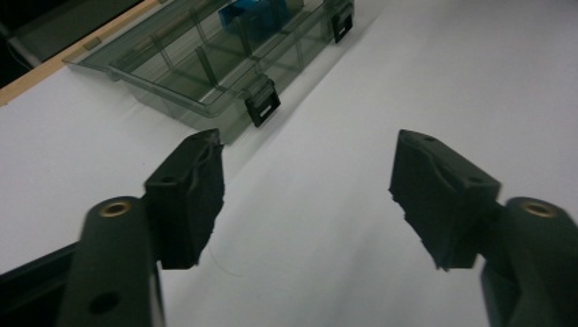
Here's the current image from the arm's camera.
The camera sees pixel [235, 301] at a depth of 151 millimetres.
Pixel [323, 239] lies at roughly 163 millimetres from the camera.
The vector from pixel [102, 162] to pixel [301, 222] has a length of 172 millimetres.
